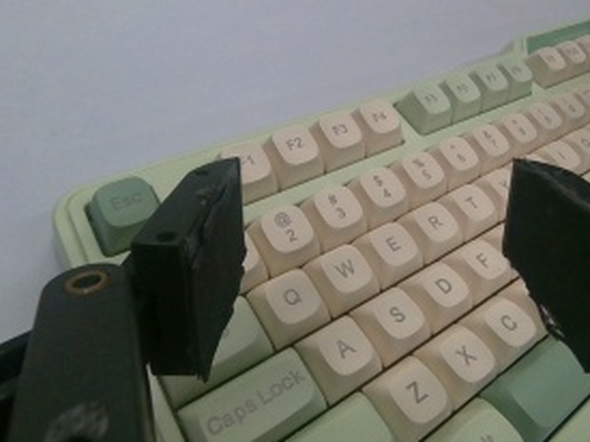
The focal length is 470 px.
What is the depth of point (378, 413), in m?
0.113
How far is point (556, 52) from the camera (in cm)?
23.6
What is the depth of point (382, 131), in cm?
17.3
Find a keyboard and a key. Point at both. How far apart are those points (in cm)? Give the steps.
Keyboard: at (387, 346), depth ≈ 12.6 cm
Key: at (340, 355), depth ≈ 12.0 cm
Difference across the image ≈ 1.3 cm
Depth difference = 12.6 − 12.0 = 0.6 cm
Straight-line distance = √(difference across the image² + depth difference²) = √(1.3² + 0.6²) = 1.4 cm
